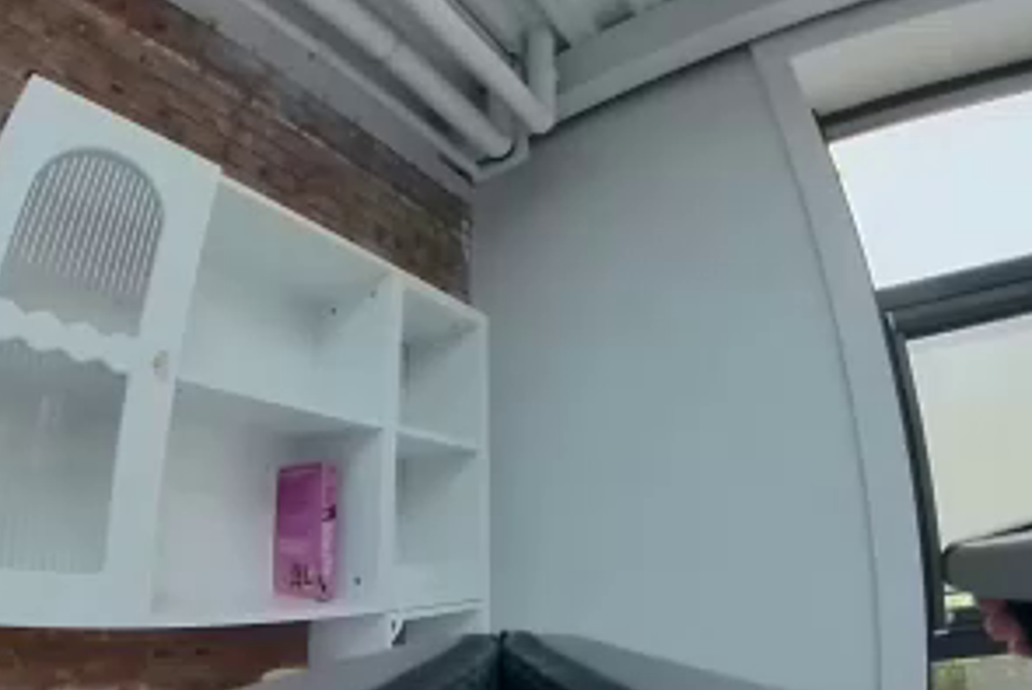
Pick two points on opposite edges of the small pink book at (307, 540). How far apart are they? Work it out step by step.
Real span ≈ 24.5 cm
Endpoints: (307, 464), (307, 600)
Span in pixels = 600 - 464 = 136 px
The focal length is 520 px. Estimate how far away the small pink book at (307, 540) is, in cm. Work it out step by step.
Distance = focal length × real span / span in pixels = 520 × 24.5 / 136 = 93.7 cm
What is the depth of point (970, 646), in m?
0.96
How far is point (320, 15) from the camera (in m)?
1.03
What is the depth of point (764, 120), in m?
1.27
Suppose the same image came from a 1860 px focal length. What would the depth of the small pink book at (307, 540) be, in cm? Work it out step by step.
Distance = focal length × real span / span in pixels = 1860 × 24.5 / 136 = 335.1 cm
